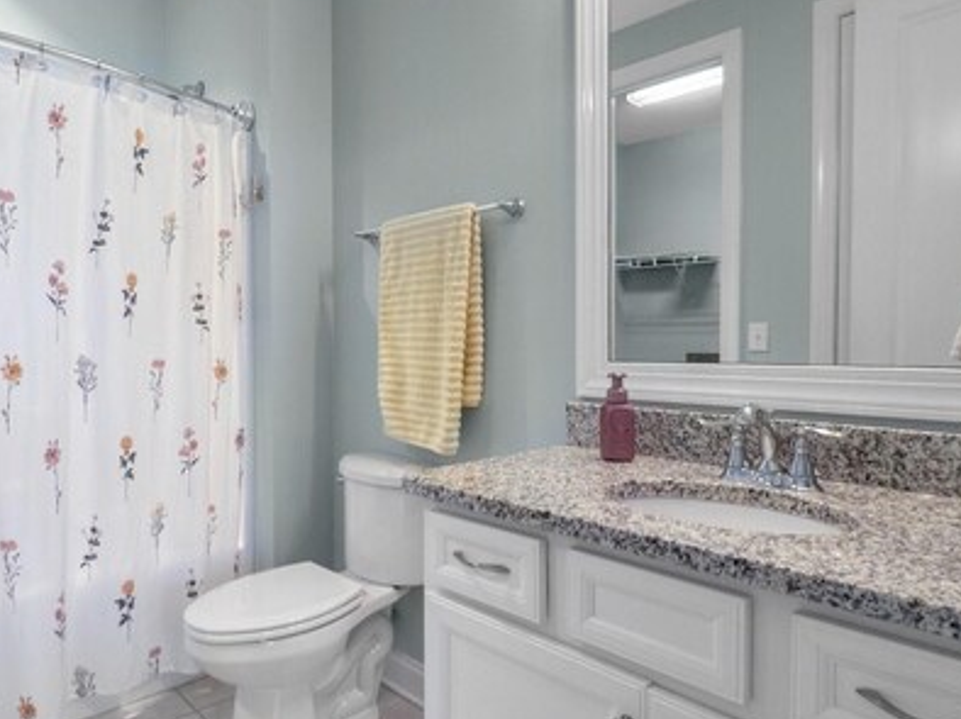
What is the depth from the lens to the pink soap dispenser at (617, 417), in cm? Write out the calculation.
Edge pixels: (618, 373), (617, 463)
Physical size across the view ~ 18.2 cm
Size in pixels = sqrt((618 - 617)**2 + (463 - 373)**2) = 90 px
Focal length ~ 620 px
Depth = focal length * physical size / size in pixels = 620 * 18.2 / 90 = 125.4 cm
